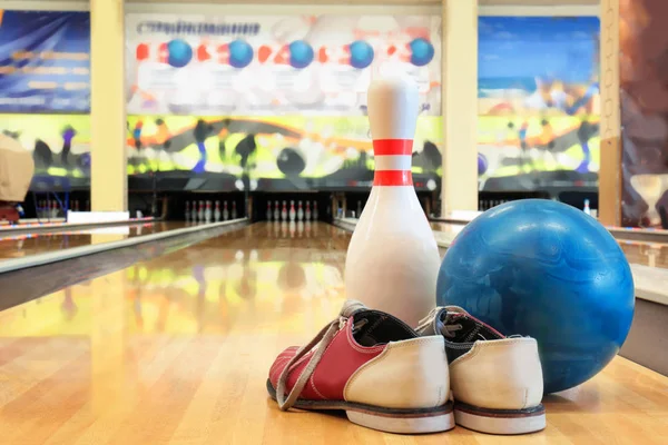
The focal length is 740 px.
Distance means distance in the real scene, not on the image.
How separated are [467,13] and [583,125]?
5.54 ft

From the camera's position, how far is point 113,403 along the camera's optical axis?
2.79 ft

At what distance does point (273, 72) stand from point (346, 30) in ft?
3.01

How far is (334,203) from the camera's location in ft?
27.8

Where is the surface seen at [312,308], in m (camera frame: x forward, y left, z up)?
(1.65, 0.05, -0.19)

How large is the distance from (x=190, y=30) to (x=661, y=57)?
5143 mm

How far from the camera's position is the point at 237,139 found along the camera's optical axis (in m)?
7.79

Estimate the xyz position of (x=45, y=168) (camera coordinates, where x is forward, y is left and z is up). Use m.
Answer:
(7.57, 2.97, 0.55)

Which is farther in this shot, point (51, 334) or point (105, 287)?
point (105, 287)

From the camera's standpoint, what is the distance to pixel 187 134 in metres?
7.73

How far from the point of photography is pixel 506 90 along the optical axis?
310 inches

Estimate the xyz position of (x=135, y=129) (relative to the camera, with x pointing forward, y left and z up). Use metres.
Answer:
(7.73, 2.09, 0.98)

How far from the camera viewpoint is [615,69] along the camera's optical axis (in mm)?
4379

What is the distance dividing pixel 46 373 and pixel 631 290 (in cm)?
78

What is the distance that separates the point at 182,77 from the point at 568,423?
7.41 meters

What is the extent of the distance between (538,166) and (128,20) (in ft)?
15.1

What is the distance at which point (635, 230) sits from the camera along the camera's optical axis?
12.1 feet

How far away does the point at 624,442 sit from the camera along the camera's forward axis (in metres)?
0.72

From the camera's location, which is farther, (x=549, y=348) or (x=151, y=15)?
(x=151, y=15)

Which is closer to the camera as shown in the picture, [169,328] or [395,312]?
[395,312]

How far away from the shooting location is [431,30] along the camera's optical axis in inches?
314

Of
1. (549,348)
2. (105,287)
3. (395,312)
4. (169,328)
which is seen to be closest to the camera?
(549,348)

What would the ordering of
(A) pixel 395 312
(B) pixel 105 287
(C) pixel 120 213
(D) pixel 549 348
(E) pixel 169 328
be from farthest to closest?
(C) pixel 120 213
(B) pixel 105 287
(E) pixel 169 328
(A) pixel 395 312
(D) pixel 549 348
